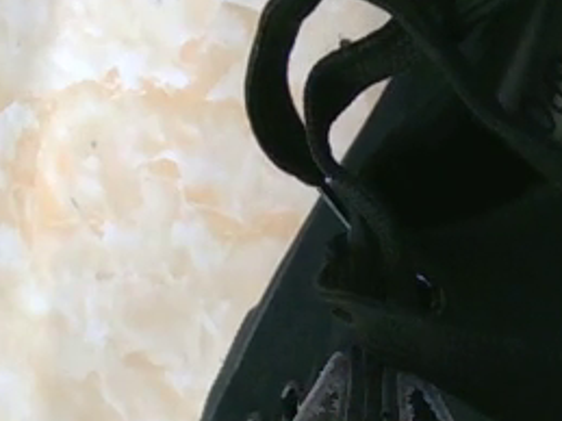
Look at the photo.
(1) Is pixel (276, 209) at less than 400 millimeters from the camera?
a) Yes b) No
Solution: a
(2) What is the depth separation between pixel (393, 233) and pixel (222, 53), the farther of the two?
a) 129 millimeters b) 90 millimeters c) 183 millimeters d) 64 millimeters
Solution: a
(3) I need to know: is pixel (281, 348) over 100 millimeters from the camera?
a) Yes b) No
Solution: a
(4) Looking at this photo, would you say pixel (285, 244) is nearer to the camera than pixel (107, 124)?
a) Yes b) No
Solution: a
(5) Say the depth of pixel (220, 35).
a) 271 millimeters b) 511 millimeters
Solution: a
